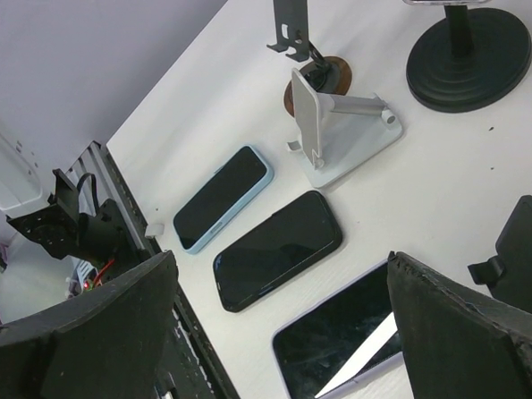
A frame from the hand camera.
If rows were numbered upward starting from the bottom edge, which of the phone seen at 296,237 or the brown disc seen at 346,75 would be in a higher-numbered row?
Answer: the brown disc
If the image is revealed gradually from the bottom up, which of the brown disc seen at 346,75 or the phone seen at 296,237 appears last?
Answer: the brown disc
